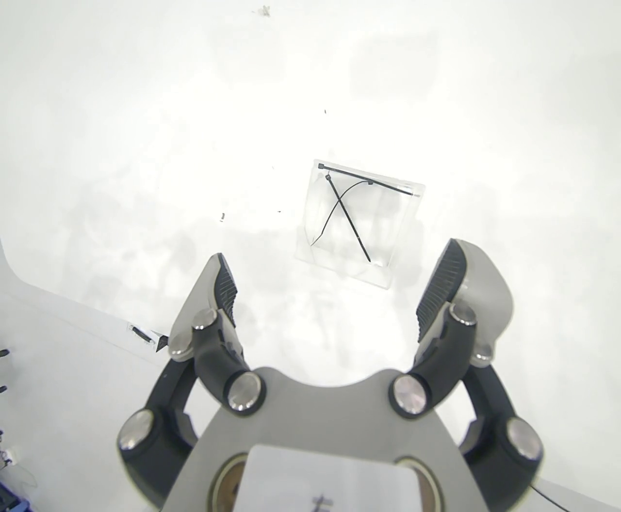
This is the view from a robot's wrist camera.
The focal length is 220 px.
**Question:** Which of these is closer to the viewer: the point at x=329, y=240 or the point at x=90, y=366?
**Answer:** The point at x=329, y=240

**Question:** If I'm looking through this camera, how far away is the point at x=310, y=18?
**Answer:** Roughly 0.192 m

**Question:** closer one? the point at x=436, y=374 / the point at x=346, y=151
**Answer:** The point at x=436, y=374

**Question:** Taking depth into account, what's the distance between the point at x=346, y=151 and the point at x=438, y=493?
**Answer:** Roughly 0.216 m

